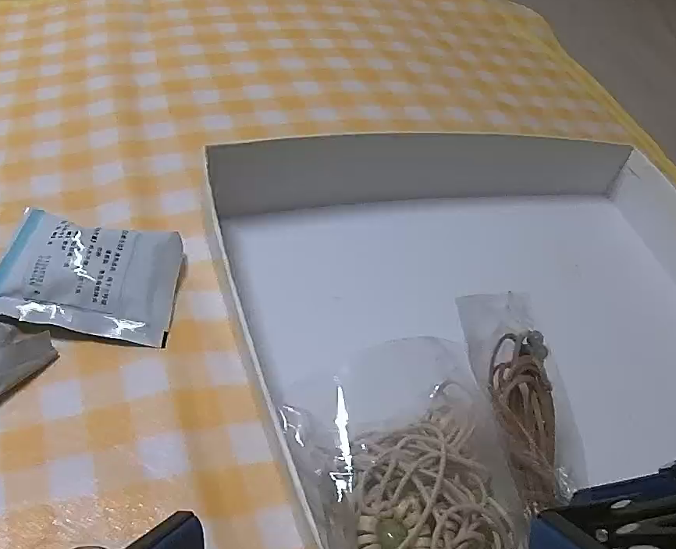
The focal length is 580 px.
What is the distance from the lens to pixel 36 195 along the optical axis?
1.047ft

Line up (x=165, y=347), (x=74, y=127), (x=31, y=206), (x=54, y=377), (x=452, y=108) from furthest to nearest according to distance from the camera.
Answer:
(x=452, y=108) > (x=74, y=127) > (x=31, y=206) > (x=165, y=347) > (x=54, y=377)

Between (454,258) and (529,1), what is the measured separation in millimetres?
608

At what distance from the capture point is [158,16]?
0.500 m

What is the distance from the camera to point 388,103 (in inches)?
17.85

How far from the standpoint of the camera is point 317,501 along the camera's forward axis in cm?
19.6

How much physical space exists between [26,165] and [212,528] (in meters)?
0.265

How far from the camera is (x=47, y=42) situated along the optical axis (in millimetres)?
445

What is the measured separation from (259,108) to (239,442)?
0.866 feet

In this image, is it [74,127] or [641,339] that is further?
[74,127]

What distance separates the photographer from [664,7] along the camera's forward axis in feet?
3.234

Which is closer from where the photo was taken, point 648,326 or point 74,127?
point 648,326

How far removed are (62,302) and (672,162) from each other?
1.863ft

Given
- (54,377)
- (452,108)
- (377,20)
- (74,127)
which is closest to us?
(54,377)

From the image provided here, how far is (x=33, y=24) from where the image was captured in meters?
0.466

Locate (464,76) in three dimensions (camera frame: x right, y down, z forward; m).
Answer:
(0.117, -0.194, 0.529)

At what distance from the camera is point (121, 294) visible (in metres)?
0.260

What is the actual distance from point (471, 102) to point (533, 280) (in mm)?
214

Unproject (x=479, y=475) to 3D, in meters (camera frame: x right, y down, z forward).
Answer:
(0.052, 0.073, 0.201)

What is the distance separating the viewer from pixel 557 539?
0.372ft

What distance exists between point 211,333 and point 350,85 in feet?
0.896

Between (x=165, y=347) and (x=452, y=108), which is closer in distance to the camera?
(x=165, y=347)

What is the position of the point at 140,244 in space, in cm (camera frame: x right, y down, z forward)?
(-9.7, -1.7, 27.8)
